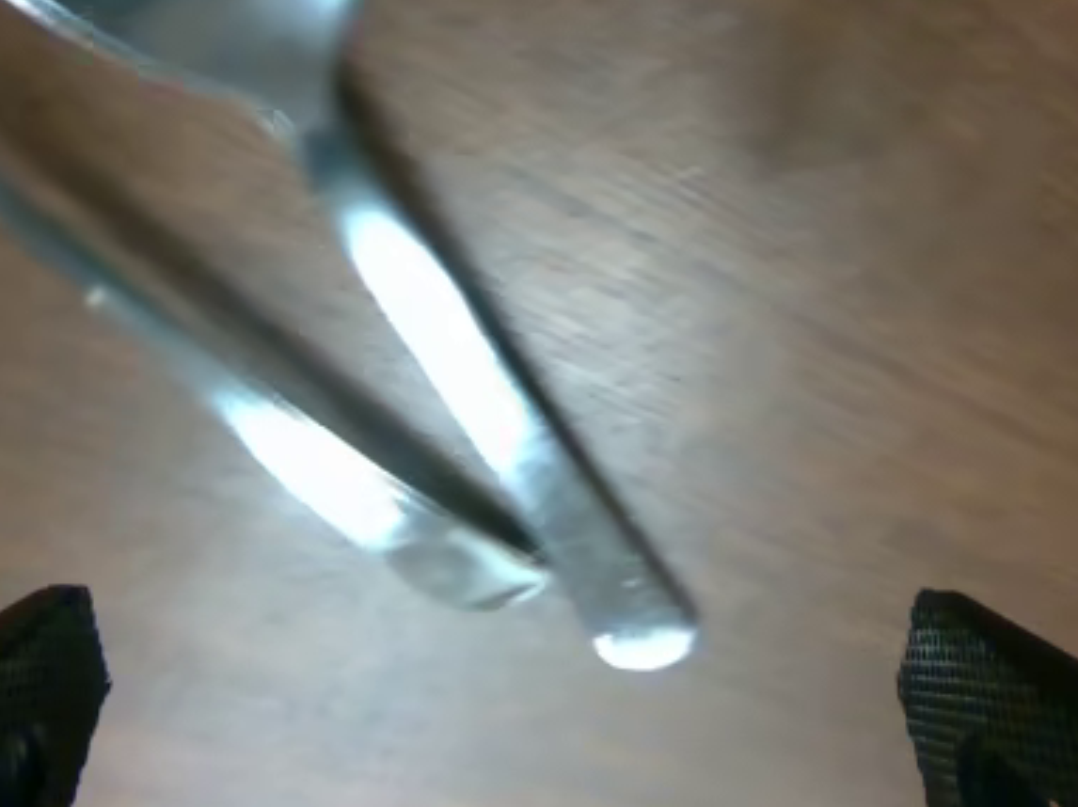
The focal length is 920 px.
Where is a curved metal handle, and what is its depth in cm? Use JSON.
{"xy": [627, 599], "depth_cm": 16.2}
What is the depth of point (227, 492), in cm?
14.6
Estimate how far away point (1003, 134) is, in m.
0.113
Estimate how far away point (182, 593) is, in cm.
16.1
